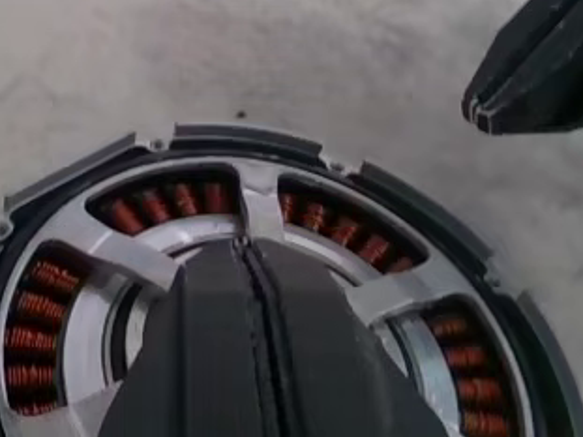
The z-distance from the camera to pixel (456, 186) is 20.5 cm.
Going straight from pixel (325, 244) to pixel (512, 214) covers 8.3 cm.
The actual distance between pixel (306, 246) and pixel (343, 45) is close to 11.6 cm.
